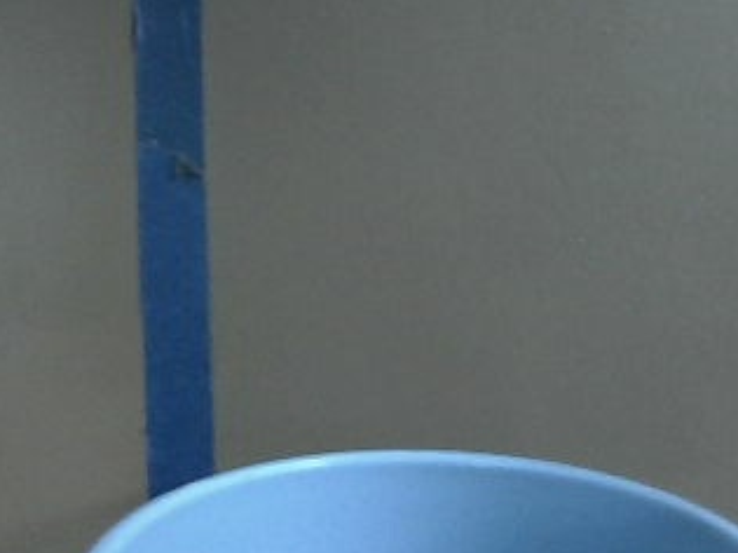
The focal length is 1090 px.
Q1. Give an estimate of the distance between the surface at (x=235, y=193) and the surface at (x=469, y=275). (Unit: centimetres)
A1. 3.8 centimetres

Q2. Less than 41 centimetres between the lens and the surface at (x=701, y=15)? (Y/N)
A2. Y

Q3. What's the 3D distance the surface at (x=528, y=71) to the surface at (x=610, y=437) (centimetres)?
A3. 5.9 centimetres

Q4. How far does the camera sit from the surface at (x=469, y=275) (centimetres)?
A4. 16.9 centimetres

